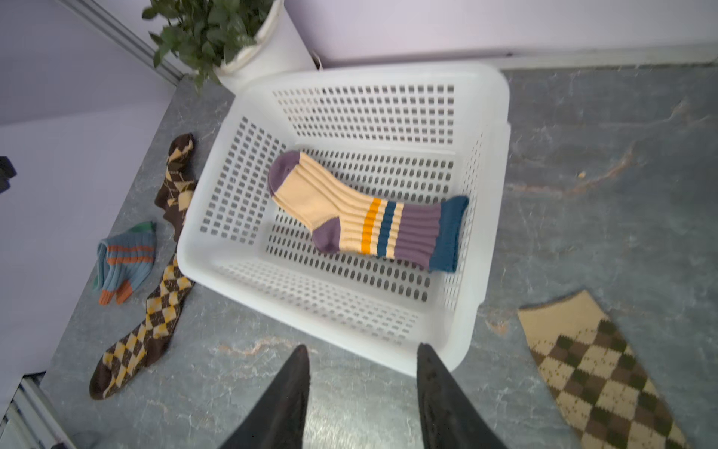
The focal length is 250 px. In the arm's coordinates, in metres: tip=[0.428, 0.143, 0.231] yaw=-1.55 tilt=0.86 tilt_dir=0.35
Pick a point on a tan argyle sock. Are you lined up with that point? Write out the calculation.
Tan argyle sock: at (602, 387)
Spot straight below the gripper: (420, 333)
Gap right in the picture ≈ 0.148 m
Gap up in the picture ≈ -0.042 m
Picture right, in the arm's axes = (cos(yaw), sin(yaw)) = (cos(-1.55), sin(-1.55)) = (0.021, -1.000)
Picture up, in the arm's axes = (-sin(yaw), cos(yaw)) = (1.000, 0.021)
Move = gap right × picture right + gap up × picture up = 0.148 × (0.021, -1.000) + (-0.042) × (1.000, 0.021) = (-0.039, -0.149) m
Target = tip + move = (0.428, 0.143) + (-0.039, -0.149) = (0.389, -0.006) m
Distance to move = √((-0.039)² + (-0.149)²) = 0.154 m
Lined up (within 0.02 m)? 0.154 ≥ 0.02, so no
